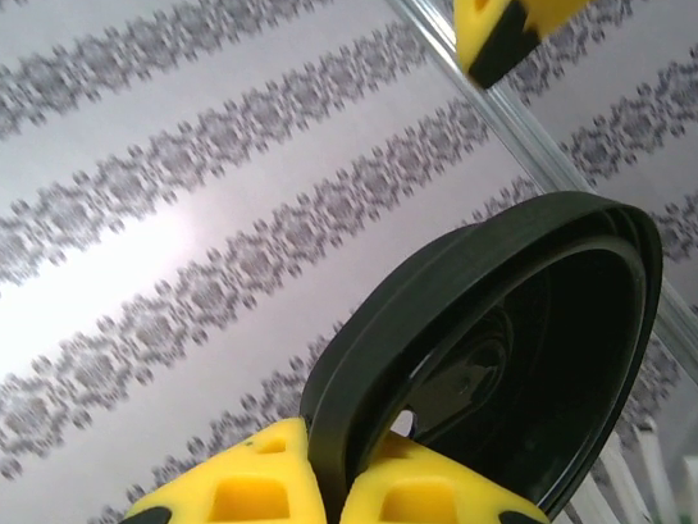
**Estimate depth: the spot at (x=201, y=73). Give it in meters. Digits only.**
0.561

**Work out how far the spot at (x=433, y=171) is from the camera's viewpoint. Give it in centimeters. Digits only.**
63.1

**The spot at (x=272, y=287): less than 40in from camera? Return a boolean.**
true

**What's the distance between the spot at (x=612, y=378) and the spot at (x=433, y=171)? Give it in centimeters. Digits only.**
52.2

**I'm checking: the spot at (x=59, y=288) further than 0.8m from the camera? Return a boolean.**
false

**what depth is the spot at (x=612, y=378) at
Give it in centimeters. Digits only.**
13.0

